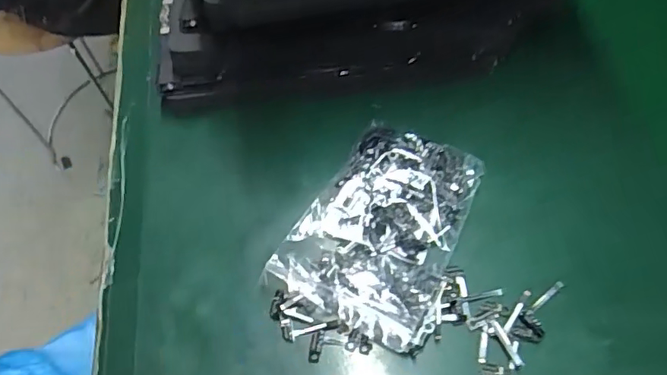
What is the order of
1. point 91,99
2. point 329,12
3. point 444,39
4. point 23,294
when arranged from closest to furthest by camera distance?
point 329,12, point 444,39, point 23,294, point 91,99

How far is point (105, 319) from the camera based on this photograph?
0.34 metres

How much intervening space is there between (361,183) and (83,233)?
3.359ft

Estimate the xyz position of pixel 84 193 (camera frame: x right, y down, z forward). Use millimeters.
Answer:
(-560, 15, 1239)

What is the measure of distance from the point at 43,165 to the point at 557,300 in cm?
120.0

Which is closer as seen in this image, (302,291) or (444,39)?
(302,291)

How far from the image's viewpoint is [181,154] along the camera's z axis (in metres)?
0.39

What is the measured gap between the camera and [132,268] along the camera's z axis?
0.36 metres

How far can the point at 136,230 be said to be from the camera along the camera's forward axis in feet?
1.22

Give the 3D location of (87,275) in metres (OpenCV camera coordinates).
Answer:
(-0.532, 0.192, 1.190)

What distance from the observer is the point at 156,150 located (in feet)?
1.30

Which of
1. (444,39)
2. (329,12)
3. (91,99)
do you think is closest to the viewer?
(329,12)

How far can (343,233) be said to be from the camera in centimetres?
35.9

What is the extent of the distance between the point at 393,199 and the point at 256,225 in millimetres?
92

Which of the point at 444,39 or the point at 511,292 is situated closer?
the point at 511,292

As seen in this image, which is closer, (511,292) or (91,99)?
(511,292)

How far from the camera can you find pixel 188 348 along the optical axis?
332 mm

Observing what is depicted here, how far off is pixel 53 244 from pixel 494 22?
3.645 ft

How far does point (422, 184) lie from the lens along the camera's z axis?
36.1 centimetres

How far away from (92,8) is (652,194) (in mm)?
730

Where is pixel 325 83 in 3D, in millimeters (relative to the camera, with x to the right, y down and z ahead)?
(-6, -77, 406)

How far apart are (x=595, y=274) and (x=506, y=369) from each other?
8.6 centimetres

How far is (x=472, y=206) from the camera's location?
1.203 feet
